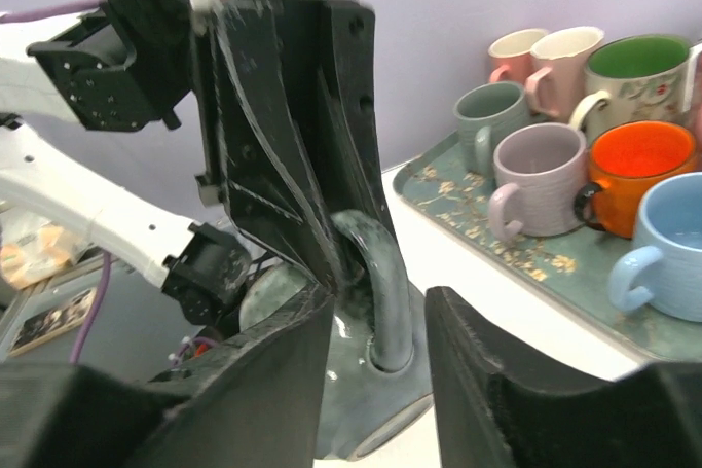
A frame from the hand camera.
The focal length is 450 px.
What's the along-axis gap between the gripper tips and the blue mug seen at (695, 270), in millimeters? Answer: 114 mm
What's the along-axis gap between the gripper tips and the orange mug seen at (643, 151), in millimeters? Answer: 259 mm
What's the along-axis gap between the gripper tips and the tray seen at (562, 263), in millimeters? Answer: 194 mm
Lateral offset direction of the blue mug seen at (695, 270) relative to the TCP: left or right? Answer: right
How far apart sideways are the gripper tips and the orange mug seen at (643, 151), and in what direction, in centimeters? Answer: right by 25.2 cm
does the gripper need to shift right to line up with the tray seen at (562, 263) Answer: yep
